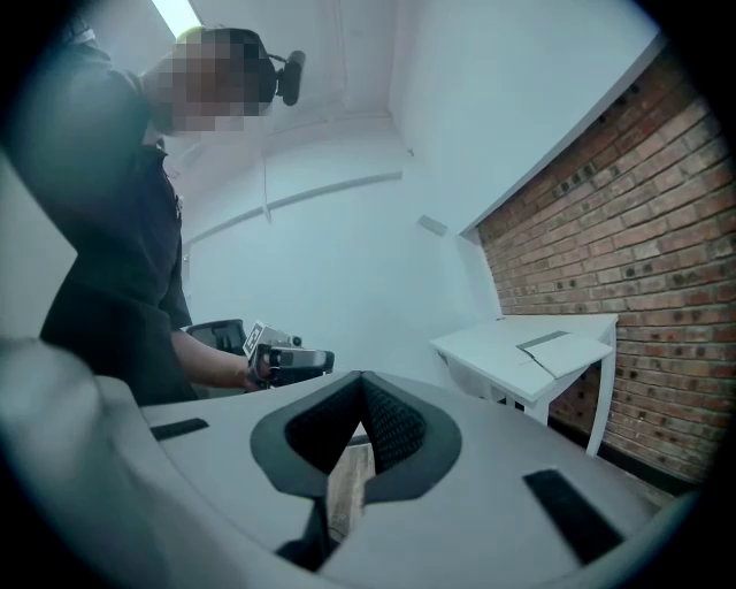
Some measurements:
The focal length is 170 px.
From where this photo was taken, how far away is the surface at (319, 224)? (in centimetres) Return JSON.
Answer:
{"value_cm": 139.8}
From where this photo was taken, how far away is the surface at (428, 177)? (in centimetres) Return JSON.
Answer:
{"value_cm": 135.4}
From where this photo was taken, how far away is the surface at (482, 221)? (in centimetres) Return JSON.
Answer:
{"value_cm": 106.8}
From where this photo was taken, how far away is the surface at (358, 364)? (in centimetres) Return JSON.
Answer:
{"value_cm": 123.0}
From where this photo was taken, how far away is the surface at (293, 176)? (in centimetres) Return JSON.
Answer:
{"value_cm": 145.3}
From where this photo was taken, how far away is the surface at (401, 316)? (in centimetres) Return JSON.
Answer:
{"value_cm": 127.0}
